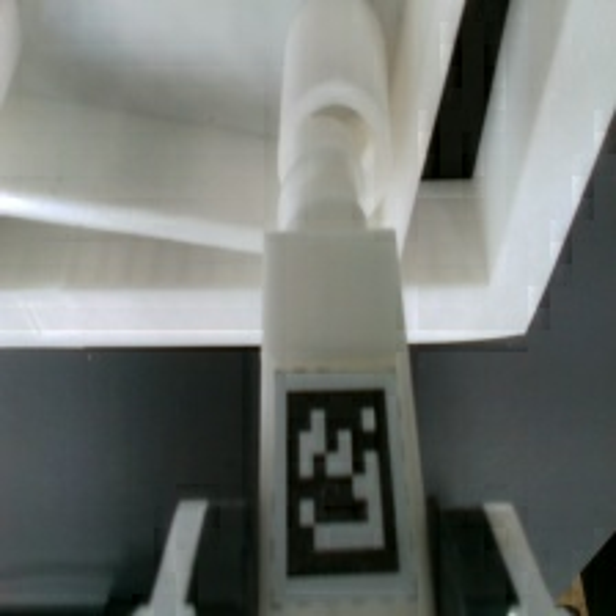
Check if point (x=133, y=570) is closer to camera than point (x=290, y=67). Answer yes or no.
no
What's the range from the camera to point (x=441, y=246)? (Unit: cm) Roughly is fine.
approximately 16 centimetres
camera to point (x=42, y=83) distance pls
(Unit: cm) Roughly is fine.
approximately 15 centimetres
